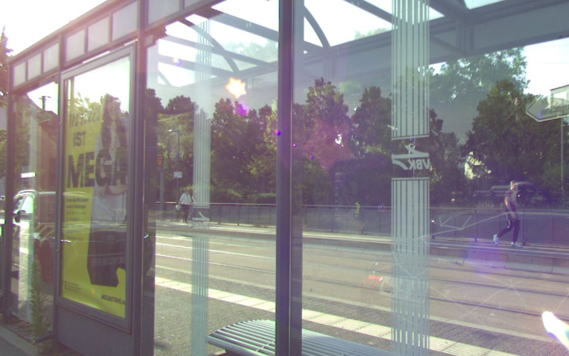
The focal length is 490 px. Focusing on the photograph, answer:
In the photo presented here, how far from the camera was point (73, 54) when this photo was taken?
13.5ft

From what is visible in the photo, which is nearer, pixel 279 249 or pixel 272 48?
pixel 272 48

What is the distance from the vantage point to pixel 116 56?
3.55 m

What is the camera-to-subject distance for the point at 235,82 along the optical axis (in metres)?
5.48

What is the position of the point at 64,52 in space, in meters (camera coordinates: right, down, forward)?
(-1.74, -0.98, 4.15)

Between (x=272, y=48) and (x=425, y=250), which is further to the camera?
(x=425, y=250)

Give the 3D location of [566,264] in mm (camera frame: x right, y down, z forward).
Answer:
(5727, 1719, 9280)

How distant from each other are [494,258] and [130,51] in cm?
941

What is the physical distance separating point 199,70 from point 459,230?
1281 centimetres

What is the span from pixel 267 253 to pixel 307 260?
185cm

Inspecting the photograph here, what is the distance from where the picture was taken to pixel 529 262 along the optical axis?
9867 mm

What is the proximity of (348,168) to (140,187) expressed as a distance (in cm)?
168

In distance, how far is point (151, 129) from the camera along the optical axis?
3.23 meters

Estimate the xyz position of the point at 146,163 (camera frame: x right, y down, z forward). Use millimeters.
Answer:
(-861, -87, 3224)

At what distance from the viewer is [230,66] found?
5321 mm

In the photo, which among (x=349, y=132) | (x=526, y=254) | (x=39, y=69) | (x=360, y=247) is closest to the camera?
(x=349, y=132)

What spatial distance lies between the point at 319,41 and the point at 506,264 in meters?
9.53

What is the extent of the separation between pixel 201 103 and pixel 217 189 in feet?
1.53

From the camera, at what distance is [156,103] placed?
329 centimetres

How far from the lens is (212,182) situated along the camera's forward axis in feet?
8.87

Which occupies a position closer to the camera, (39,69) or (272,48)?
(272,48)

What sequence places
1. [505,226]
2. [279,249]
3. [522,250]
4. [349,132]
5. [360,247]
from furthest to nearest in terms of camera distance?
[279,249]
[360,247]
[505,226]
[522,250]
[349,132]

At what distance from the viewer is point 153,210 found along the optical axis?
3186mm
